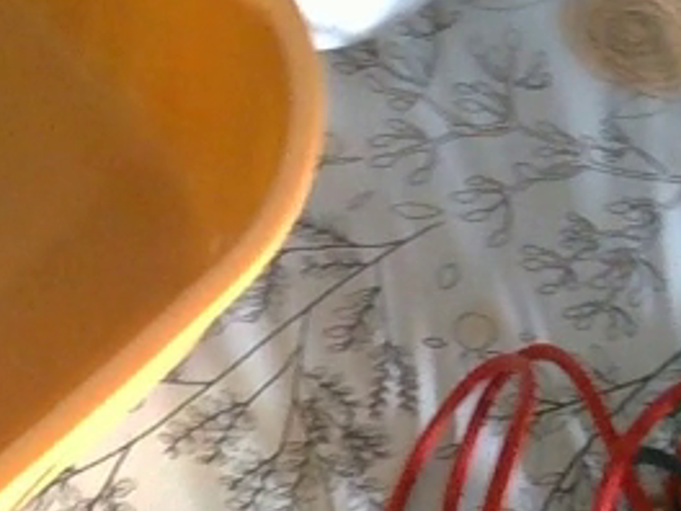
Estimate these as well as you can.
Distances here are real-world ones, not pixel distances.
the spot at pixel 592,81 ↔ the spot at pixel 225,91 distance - 11 centimeters
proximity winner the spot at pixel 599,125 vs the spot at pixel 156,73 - The spot at pixel 156,73
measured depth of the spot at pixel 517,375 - 21 centimeters
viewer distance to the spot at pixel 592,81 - 26 centimeters
